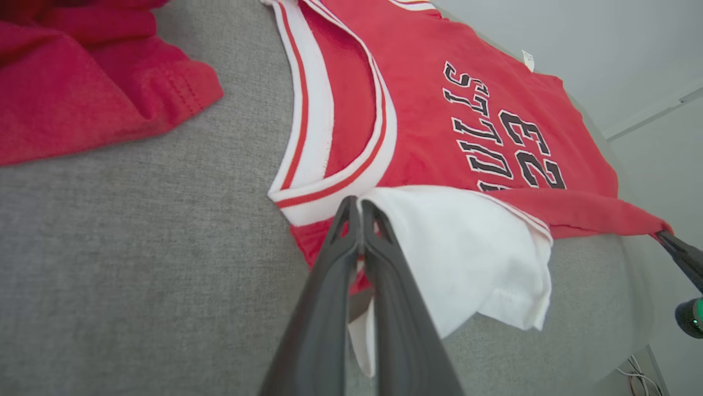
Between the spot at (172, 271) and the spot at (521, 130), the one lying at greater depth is the spot at (521, 130).
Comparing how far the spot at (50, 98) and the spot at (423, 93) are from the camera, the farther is the spot at (423, 93).
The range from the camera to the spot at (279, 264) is 102 mm.
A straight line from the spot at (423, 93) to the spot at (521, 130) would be 115 mm long.
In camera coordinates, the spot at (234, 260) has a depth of 95 mm.
